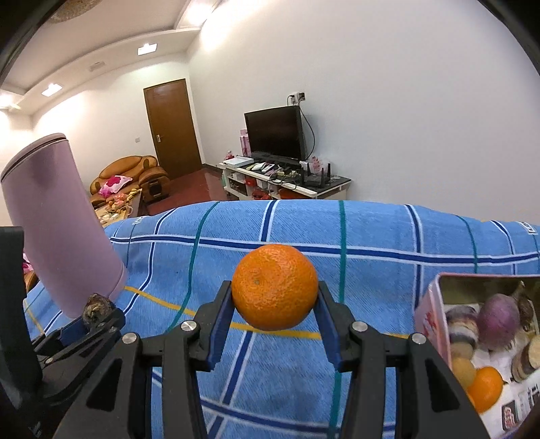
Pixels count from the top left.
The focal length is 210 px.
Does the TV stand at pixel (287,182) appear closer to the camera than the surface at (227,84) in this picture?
yep
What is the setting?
It is a living room, with a blue striped and patterned cloth in the foreground.
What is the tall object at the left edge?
a purple cylindrical object
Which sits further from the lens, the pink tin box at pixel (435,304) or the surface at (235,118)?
the surface at (235,118)
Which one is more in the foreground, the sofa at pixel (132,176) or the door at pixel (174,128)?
the sofa
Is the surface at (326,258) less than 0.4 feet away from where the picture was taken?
nope
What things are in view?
An orange round fruit, a purple cylinder, a box of round items, a blue striped cloth, a TV on a stand, a brown armchair and a door are in view.
